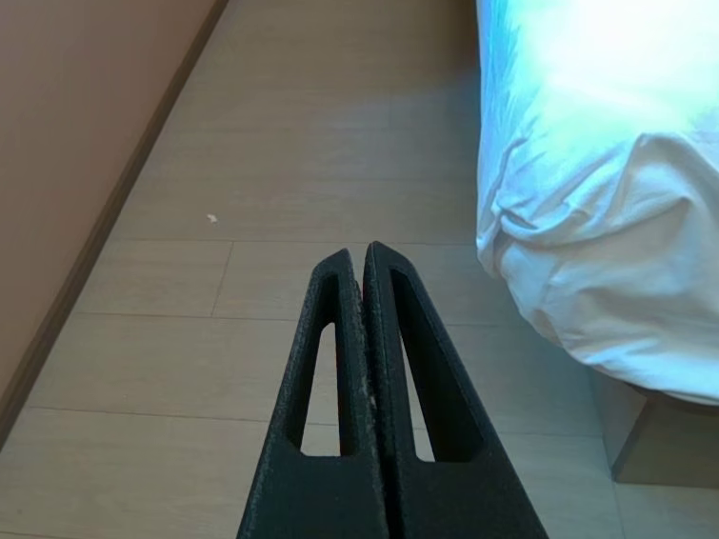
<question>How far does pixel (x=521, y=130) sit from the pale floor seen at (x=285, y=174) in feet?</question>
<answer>3.0 ft</answer>
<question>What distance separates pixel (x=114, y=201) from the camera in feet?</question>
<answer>4.1 ft</answer>
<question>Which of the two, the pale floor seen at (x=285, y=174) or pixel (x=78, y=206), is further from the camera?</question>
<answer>The pale floor seen at (x=285, y=174)</answer>
